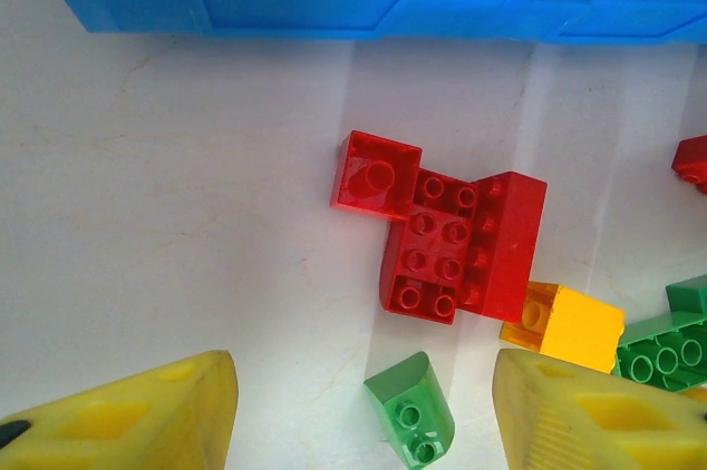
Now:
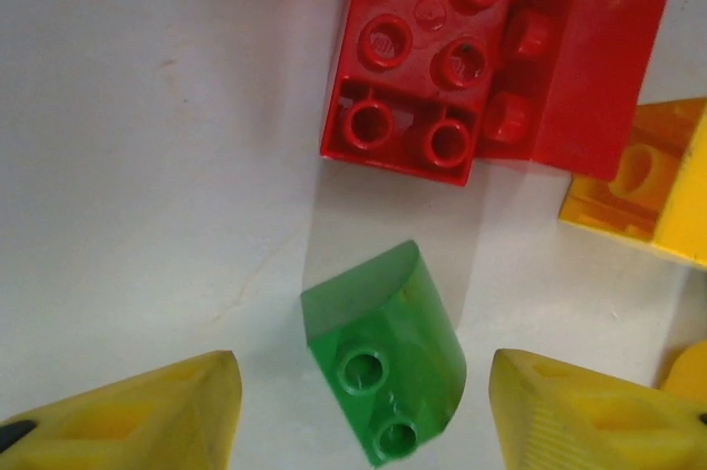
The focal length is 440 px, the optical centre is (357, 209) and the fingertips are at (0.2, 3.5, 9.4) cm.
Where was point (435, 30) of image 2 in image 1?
[436, 253]
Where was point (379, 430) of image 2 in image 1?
[417, 448]
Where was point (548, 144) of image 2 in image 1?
[489, 306]
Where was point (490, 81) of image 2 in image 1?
[462, 277]
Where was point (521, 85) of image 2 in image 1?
[476, 279]
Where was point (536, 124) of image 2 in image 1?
[484, 297]
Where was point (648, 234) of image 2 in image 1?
[538, 347]
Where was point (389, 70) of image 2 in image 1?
[416, 271]
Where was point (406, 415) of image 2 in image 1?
[430, 440]
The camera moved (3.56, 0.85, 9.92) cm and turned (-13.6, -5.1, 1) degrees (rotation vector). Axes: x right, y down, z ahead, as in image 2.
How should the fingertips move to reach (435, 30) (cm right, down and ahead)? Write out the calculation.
In image 1: (436, 253)
Lens distortion: small
Without the rotation = (436, 253) rotated by (13.6, 5.1, -1) degrees = (478, 146)
Shift in y = 146 - 30 = 116 px
Pixels from centre = 146 - 209 = -63 px
Depth = (focal length * move down - pixels from centre * move ahead) / shift = (440 * 0.85 - (-63) * 9.92) / 116 = (374 - (-624.96)) / 116 = 998.96 / 116 = 8.6 cm
Right of the camera = (x - centre x) * depth / focal length = (435 - 357) * 8.6 / 440 = 1.5 cm
Down from the camera = (y - centre y) * depth / focal length = (30 - 209) * 8.6 / 440 = -3.5 cm
Offset = (right, down, depth) - fingertips = (1.5, -3.5, 8.6) - (0.2, 3.5, 9.4) = (1.3, -7.0, -0.8) cm
Between the fingers? no
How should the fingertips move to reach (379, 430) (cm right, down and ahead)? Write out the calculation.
In image 1: (417, 448)
Lens distortion: small
Without the rotation = (417, 448) rotated by (13.6, 5.1, -1) degrees = (453, 327)
Shift in y = 327 - 430 = -103 px
Pixels from centre = 327 - 209 = 118 px
Depth = (focal length * move down - pixels from centre * move ahead) / shift = (440 * 0.85 - 118 * 9.92) / (-103) = (374 - 1170.56) / (-103) = -796.56 / (-103) = 7.7 cm
Right of the camera = (x - centre x) * depth / focal length = (379 - 357) * 7.7 / 440 = 0.4 cm
Down from the camera = (y - centre y) * depth / focal length = (430 - 209) * 7.7 / 440 = 3.9 cm
Offset = (right, down, depth) - fingertips = (0.4, 3.9, 7.7) - (0.2, 3.5, 9.4) = (0.2, 0.4, -1.7) cm
Between the fingers? yes
